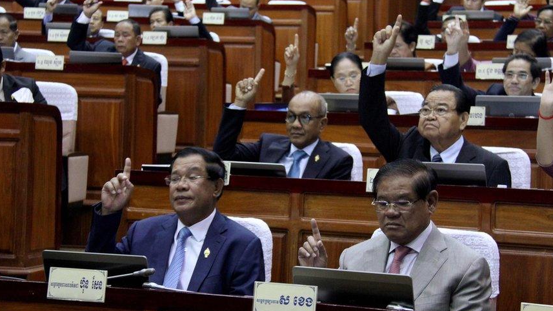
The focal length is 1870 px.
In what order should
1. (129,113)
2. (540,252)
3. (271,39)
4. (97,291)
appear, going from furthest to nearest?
(271,39) → (129,113) → (540,252) → (97,291)

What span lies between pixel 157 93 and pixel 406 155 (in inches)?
124

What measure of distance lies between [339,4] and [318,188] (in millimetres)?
9488

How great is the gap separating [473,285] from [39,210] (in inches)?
130

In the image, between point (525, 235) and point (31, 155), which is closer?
point (525, 235)

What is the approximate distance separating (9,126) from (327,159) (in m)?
1.30

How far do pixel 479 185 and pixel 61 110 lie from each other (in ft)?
10.5

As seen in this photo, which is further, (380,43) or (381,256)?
(380,43)

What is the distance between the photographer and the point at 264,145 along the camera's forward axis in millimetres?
7583

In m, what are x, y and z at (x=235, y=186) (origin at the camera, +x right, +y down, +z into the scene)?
(-0.14, 0.11, 6.59)

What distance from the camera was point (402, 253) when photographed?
484 centimetres

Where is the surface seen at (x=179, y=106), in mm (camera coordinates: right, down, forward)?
(-565, -286, 10824)

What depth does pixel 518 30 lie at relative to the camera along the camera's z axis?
14039 millimetres

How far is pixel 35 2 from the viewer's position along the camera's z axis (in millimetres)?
15013

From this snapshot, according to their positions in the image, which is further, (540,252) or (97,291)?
(540,252)

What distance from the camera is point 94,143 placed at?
9226mm

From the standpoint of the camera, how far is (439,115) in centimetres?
664

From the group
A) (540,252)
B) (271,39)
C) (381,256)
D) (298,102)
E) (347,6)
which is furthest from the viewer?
(347,6)

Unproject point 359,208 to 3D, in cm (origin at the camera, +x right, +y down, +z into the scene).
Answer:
(28, 18, 633)

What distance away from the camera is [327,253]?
641 centimetres

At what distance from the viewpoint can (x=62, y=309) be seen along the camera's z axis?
4188 mm

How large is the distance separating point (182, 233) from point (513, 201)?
119 cm

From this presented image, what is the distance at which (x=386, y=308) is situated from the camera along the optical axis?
3808mm
